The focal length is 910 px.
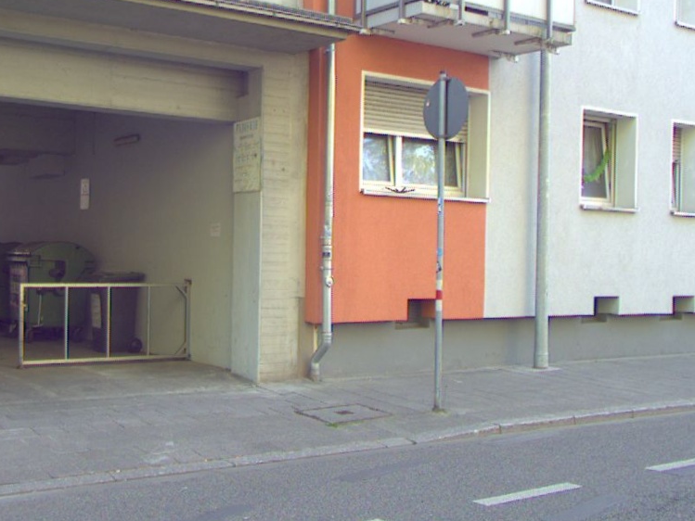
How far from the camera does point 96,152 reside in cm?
1329

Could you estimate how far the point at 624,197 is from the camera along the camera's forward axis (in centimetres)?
1432

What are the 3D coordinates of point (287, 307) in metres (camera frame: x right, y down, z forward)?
(-0.70, 0.50, 10.34)

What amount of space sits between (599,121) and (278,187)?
6.36 metres

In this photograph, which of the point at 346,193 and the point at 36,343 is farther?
the point at 36,343

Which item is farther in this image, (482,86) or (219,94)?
(482,86)

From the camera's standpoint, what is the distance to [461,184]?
1235 cm

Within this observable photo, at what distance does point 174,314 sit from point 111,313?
0.96 m

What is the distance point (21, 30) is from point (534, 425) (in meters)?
5.96

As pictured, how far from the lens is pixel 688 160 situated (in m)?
15.4

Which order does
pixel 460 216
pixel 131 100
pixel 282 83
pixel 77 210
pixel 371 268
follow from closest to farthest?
pixel 131 100 → pixel 282 83 → pixel 371 268 → pixel 460 216 → pixel 77 210

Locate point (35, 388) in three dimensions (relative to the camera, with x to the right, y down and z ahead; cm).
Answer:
(-300, 120, 845)

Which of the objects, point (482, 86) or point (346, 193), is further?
point (482, 86)

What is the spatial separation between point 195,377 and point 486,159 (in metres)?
4.89

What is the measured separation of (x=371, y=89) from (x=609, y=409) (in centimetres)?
437

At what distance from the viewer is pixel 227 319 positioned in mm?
10449

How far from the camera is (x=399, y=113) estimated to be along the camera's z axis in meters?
11.6

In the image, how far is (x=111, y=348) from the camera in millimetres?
11808

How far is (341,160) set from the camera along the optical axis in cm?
1061

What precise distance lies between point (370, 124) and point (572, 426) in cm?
424

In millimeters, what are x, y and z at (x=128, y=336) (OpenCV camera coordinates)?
(-2934, 997, 11970)

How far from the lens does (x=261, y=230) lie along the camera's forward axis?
10080 millimetres

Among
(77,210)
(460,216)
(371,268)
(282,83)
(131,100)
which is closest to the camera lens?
(131,100)
